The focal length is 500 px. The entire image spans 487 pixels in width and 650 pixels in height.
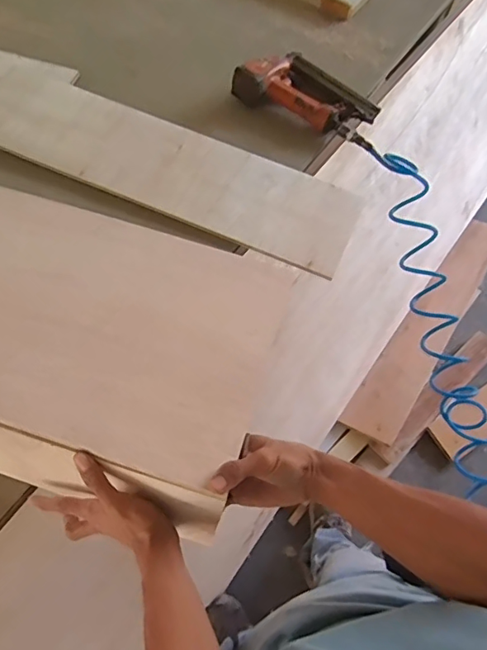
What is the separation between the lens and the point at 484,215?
182.3cm

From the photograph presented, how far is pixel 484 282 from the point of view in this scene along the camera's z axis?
1.679m

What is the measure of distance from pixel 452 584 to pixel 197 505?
9.58 inches

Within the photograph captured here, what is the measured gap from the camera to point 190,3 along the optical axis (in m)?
1.096

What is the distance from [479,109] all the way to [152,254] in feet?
4.354

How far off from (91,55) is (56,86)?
0.162 m

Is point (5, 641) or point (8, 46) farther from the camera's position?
point (8, 46)

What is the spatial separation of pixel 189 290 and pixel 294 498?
0.300m

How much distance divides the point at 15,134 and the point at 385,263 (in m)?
1.000

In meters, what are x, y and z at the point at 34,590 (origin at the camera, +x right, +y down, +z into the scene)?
(-0.353, 0.449, 0.797)

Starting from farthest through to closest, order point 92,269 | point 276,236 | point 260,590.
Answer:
1. point 260,590
2. point 276,236
3. point 92,269

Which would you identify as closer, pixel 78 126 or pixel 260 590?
pixel 78 126

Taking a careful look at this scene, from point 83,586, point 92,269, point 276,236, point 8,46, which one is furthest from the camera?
point 8,46

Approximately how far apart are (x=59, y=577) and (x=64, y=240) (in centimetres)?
57.5

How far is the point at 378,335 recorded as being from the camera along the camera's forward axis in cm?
148.2

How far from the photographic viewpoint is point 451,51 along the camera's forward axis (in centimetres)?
139.7

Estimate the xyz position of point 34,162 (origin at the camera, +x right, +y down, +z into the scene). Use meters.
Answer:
(-0.348, -0.265, 0.830)

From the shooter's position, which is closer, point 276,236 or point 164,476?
point 164,476

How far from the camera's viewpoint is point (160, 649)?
0.403m

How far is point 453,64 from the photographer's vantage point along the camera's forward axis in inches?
56.36

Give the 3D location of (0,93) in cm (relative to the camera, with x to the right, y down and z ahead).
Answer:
(-43.2, -40.4, 89.0)

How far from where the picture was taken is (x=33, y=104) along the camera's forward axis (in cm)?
88.0

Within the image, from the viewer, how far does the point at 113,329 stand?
2.024 feet
